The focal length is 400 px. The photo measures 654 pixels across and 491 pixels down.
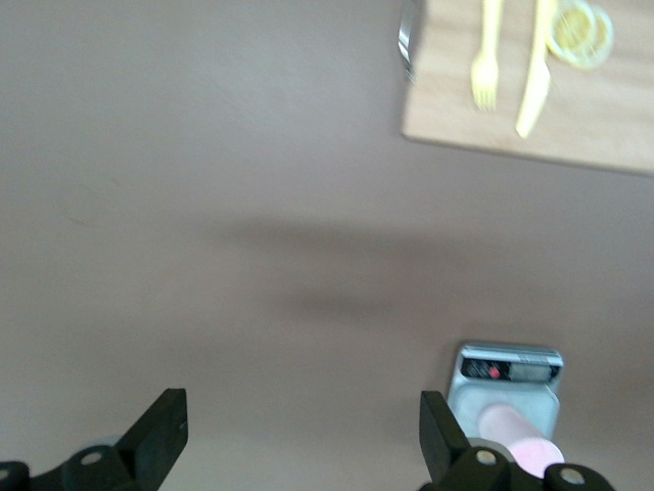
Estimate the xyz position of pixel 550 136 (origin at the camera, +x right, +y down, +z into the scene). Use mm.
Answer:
(263, -135, 469)

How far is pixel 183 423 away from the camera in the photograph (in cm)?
15.1

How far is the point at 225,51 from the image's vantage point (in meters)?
0.436

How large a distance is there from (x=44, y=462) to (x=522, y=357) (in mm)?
668

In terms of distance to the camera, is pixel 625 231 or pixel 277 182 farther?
pixel 625 231

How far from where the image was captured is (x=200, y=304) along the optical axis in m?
0.502

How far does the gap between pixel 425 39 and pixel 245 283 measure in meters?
0.354

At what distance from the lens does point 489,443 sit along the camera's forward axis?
46.7 cm

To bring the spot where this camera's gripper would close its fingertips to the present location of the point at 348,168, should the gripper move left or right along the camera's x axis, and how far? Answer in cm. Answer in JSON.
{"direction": "right", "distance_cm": 3.3}

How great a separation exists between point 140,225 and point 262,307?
0.584 feet

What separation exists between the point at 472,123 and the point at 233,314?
373mm

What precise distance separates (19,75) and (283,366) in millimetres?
455

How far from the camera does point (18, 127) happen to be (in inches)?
17.46

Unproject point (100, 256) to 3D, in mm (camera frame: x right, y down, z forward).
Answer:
(-281, 7, 482)

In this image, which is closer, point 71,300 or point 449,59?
point 449,59

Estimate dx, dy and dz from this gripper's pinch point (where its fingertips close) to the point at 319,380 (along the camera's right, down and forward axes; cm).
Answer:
(-0.4, 11.3, 37.1)

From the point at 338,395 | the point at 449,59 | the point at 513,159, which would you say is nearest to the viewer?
the point at 449,59

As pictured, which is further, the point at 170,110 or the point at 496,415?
the point at 496,415

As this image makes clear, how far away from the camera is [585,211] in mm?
499

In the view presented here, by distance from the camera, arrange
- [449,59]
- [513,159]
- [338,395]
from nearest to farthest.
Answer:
[449,59], [513,159], [338,395]

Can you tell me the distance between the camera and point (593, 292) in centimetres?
52.6

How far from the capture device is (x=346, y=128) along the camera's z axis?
1.513 feet

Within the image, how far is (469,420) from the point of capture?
1.721 ft

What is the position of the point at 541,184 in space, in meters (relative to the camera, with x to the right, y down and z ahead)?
(0.262, -0.081, 0.488)

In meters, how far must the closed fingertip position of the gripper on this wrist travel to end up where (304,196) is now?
0.338

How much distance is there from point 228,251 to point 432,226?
0.837 feet

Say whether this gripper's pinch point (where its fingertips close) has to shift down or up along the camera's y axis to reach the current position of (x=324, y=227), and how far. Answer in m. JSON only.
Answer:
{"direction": "up", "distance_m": 0.090}
